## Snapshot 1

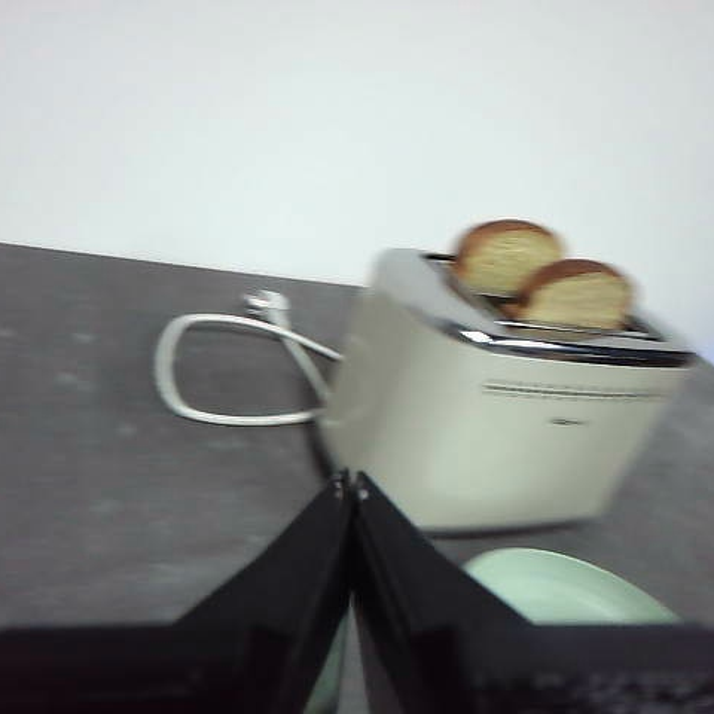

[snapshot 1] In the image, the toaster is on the right.
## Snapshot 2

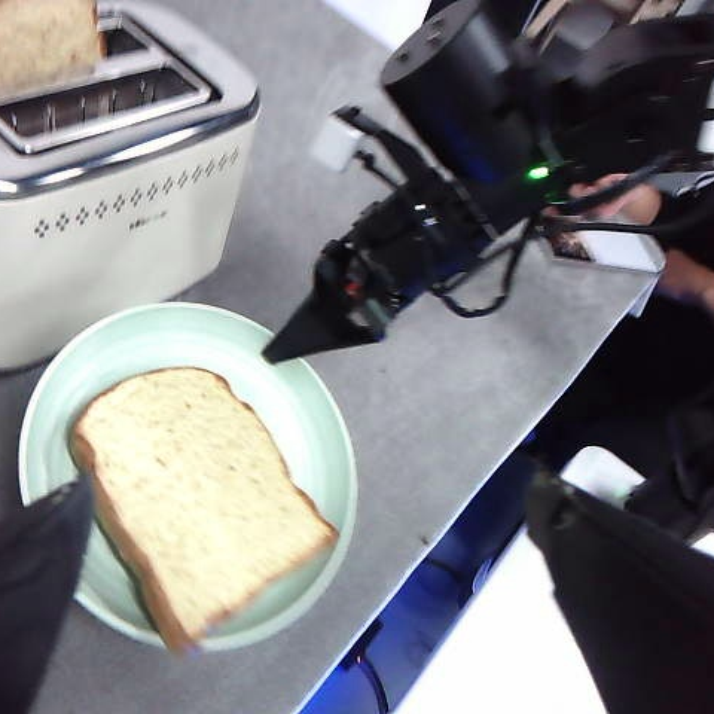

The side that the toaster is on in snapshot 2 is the left.
